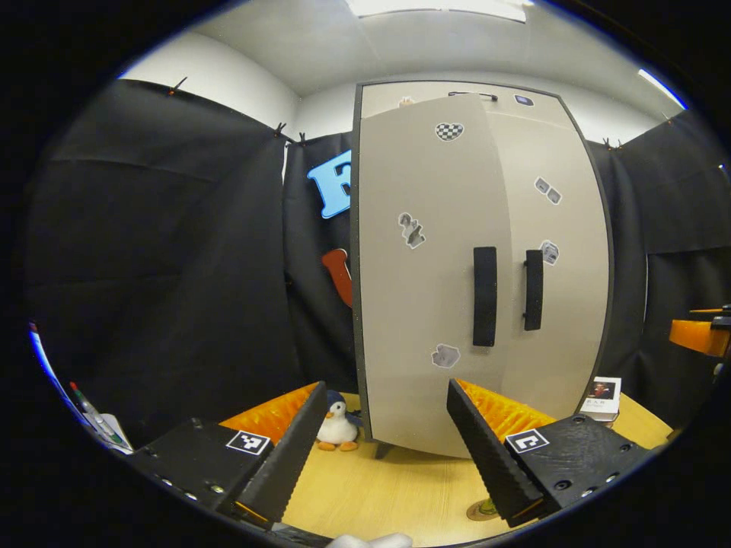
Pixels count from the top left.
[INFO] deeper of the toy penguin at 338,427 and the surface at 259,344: the surface at 259,344
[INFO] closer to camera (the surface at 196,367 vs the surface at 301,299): the surface at 196,367
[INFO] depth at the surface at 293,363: 103.7cm
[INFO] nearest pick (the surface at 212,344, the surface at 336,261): the surface at 212,344
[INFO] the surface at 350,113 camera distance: 144.9cm
